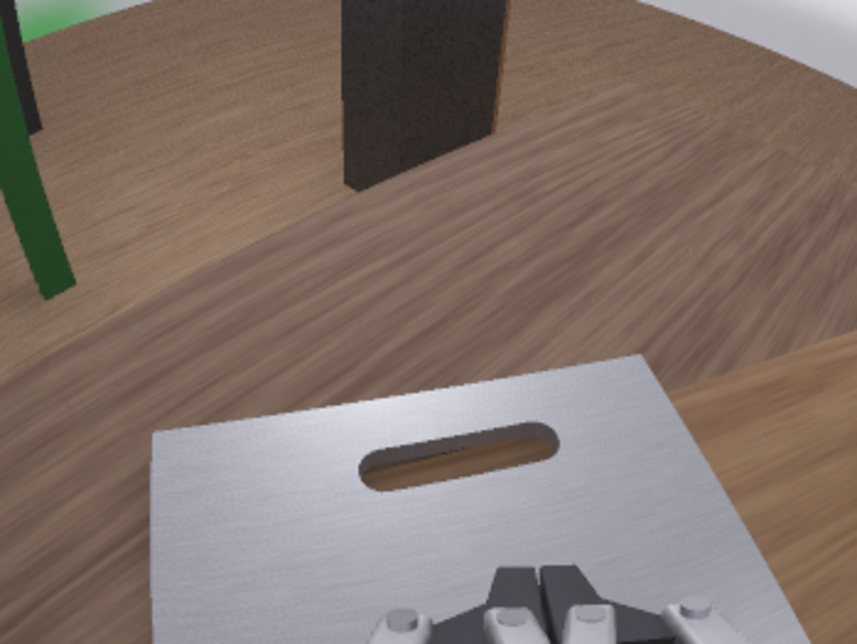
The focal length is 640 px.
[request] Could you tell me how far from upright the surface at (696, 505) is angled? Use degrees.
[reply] about 90°
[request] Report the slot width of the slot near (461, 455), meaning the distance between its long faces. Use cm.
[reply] about 1.8 cm
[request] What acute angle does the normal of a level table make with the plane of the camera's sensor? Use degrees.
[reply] about 43°
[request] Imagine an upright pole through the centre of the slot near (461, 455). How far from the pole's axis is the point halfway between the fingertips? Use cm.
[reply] about 8.5 cm
